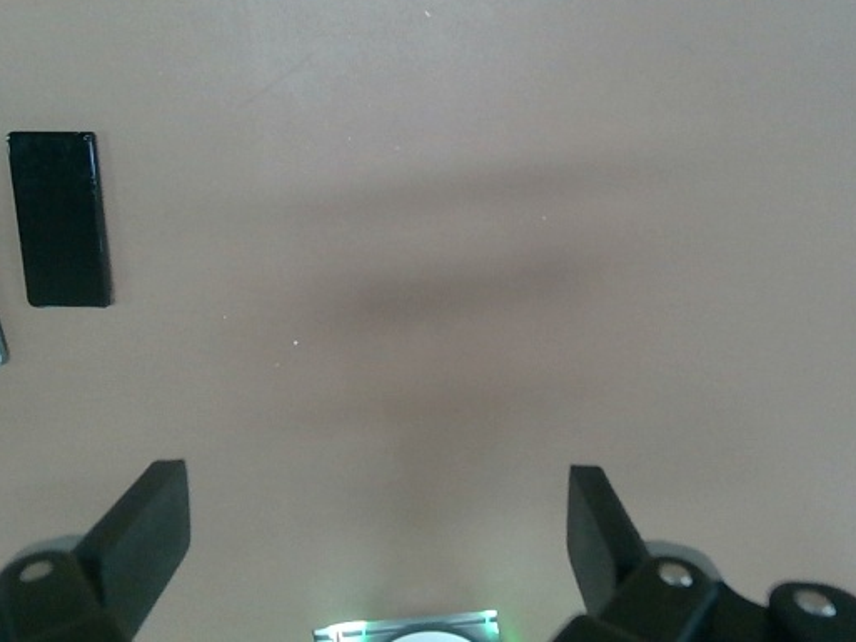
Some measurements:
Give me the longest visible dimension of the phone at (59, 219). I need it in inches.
6.2 in
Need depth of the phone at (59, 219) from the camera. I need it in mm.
567 mm
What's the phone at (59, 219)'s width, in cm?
7.8 cm
